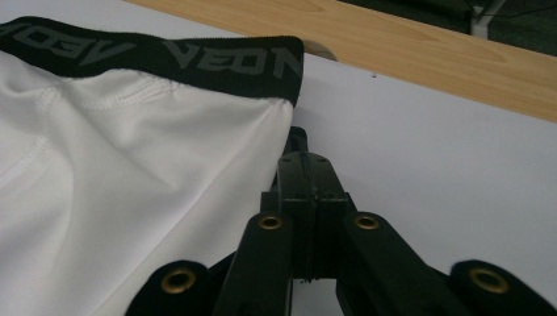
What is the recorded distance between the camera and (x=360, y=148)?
0.470 feet

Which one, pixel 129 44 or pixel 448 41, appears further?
pixel 448 41

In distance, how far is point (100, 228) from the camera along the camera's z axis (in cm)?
9.5

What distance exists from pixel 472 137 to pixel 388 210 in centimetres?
6.9

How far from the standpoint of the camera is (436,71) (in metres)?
0.205

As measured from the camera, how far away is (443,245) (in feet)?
0.396

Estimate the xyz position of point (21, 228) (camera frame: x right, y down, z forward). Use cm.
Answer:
(-10.1, 2.8, 11.2)

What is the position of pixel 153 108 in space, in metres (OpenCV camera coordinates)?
(-0.064, -0.025, 0.145)

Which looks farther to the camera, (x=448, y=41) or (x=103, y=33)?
(x=448, y=41)

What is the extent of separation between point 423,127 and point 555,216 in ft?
0.230

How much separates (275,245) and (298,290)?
0.044 meters

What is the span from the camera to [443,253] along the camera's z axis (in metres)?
0.119

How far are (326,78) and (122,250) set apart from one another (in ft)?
0.434

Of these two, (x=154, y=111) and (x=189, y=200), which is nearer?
(x=189, y=200)

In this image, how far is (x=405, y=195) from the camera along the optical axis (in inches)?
5.18

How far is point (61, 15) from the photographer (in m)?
0.175

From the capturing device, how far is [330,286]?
9.2cm
